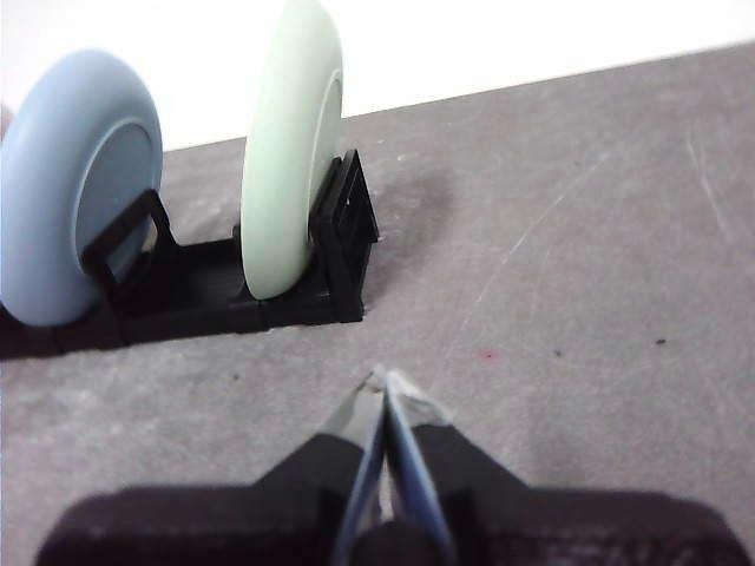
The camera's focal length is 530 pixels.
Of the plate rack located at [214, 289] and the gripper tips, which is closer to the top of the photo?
The plate rack located at [214, 289]
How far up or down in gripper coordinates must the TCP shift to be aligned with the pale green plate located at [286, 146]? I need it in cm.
up 3.8
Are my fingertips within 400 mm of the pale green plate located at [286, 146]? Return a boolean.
True
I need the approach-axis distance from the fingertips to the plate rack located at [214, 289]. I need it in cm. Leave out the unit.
28.1
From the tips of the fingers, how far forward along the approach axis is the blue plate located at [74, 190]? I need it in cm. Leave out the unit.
20.6
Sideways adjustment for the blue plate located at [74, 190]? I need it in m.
left 0.188
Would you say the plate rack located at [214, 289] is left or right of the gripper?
left
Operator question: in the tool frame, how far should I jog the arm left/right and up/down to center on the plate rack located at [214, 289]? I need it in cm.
left 13.8 / down 8.8
